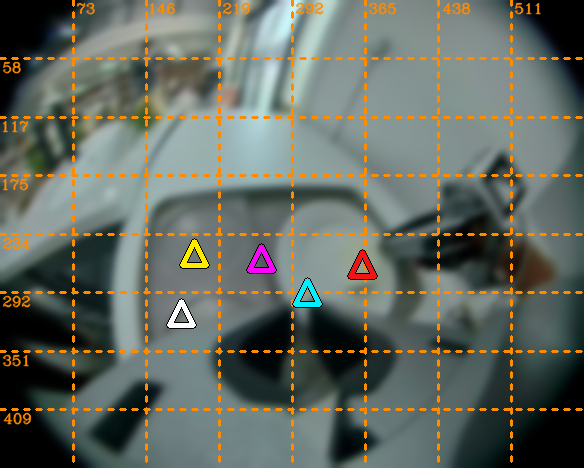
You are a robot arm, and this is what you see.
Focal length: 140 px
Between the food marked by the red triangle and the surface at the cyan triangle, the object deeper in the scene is the food marked by the red triangle.
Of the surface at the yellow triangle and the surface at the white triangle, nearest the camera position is the surface at the white triangle.
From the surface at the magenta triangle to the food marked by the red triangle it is 11.7 cm.
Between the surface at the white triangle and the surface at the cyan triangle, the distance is 12.1 cm.
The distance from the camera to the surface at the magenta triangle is 16.0 cm.
